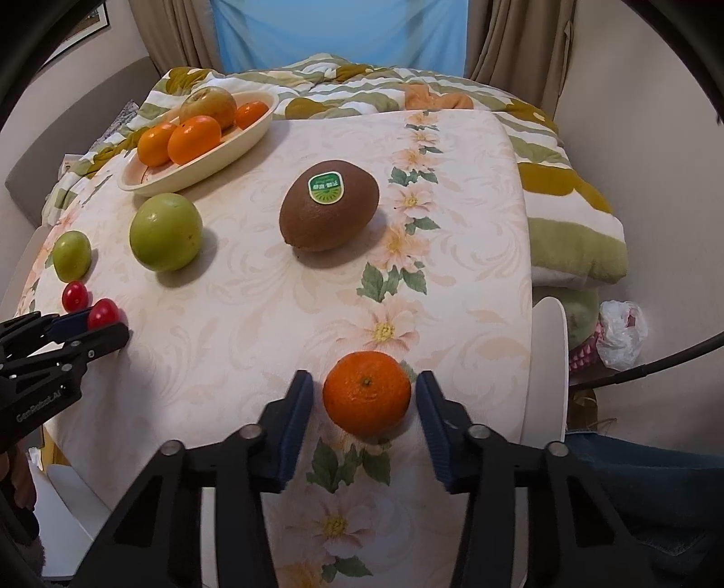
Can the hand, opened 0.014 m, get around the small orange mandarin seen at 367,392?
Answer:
no
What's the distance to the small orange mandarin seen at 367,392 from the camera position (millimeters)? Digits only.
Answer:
100
